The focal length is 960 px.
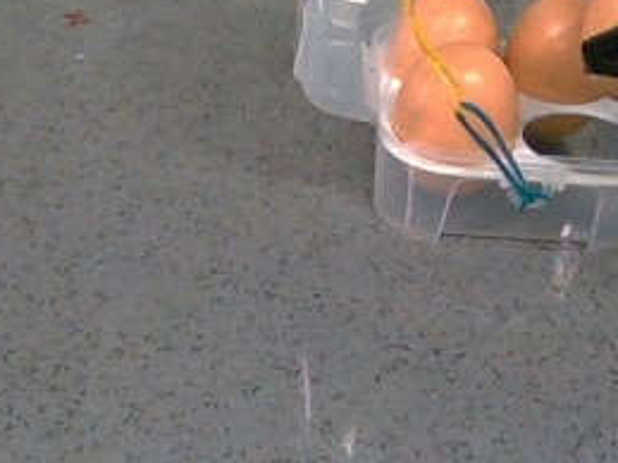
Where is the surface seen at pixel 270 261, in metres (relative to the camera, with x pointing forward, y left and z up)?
(0.321, 0.013, -0.009)

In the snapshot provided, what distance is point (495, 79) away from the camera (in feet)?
1.027

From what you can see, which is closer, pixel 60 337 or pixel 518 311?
pixel 60 337

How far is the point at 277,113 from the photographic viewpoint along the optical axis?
0.396 m

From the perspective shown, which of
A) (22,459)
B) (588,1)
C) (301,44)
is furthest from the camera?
(588,1)

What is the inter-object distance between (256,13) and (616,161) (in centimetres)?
21.0

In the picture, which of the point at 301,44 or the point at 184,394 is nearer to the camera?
the point at 184,394

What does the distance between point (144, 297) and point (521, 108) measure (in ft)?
0.496

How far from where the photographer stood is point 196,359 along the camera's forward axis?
285 millimetres

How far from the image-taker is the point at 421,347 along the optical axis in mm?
296

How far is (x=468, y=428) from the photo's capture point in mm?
273

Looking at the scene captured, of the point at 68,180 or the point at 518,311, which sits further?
the point at 68,180

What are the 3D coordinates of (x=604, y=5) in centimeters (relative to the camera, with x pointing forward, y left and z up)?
(30.1, -9.4, 7.2)

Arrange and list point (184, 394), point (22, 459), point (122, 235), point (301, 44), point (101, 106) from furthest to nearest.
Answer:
point (101, 106) > point (122, 235) > point (301, 44) > point (184, 394) > point (22, 459)

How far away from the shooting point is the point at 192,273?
314 millimetres

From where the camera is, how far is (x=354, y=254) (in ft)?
1.075

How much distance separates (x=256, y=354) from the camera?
0.944 ft

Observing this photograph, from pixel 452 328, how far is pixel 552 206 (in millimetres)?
57

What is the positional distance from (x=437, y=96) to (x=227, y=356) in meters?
0.109

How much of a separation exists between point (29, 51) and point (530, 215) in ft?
0.777

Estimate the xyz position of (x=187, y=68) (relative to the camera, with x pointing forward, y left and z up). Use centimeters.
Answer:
(42.1, 5.5, 7.3)

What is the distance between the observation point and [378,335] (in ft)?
0.978

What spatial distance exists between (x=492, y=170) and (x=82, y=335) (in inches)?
5.53
